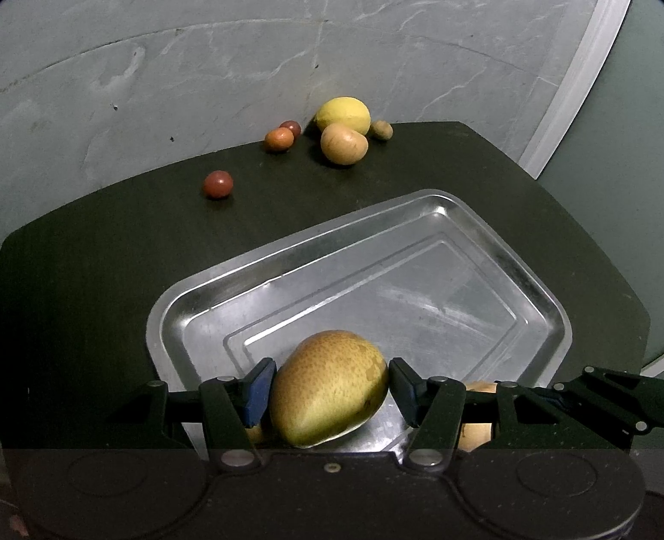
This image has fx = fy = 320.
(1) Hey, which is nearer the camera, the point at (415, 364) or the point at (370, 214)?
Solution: point at (415, 364)
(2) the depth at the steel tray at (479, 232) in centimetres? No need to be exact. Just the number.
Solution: 27
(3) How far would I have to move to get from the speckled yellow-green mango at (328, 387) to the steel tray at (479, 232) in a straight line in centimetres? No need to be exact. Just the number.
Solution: 22
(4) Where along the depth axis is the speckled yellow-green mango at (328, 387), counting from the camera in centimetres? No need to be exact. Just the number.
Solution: 12
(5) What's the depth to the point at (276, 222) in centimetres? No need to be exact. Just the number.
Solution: 24
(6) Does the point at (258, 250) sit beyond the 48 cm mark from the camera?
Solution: No.
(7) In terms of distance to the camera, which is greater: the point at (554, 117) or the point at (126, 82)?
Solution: point at (554, 117)
